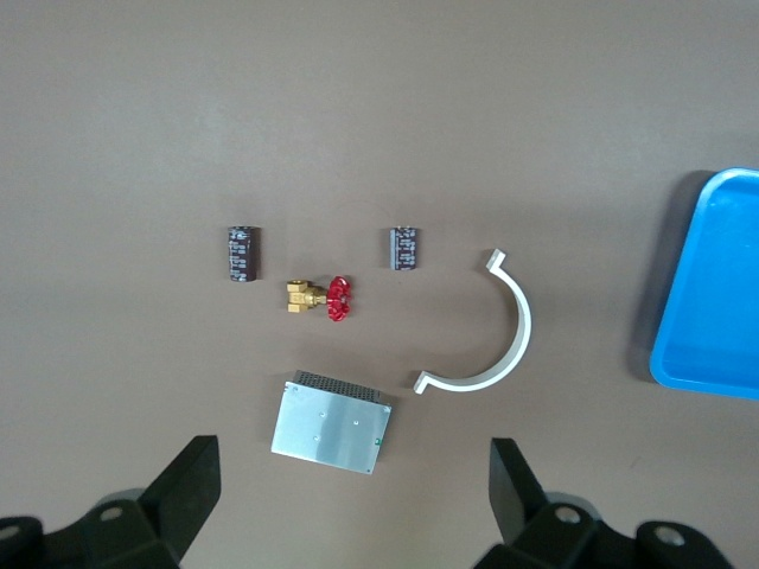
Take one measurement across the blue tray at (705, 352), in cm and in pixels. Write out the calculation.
Real span ≈ 24.8 cm
Edge pixels: (704, 186), (704, 391)
Span in pixels = 391 - 186 = 205 px
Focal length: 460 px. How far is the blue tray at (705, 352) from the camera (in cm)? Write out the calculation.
Distance = focal length · real span / span in pixels = 460 · 24.8 / 205 = 55.6 cm
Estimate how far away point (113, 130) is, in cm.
51.5
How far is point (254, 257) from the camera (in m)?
0.540
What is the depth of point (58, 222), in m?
0.537
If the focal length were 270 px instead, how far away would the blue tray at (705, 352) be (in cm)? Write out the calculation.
Distance = focal length · real span / span in pixels = 270 · 24.8 / 205 = 32.7 cm
